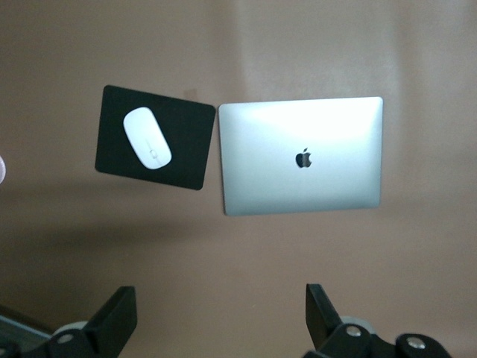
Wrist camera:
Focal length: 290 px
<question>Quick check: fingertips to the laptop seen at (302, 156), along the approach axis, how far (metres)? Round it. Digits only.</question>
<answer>0.39</answer>
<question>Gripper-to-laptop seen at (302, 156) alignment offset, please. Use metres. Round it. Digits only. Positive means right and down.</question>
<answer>(0.13, -0.08)</answer>
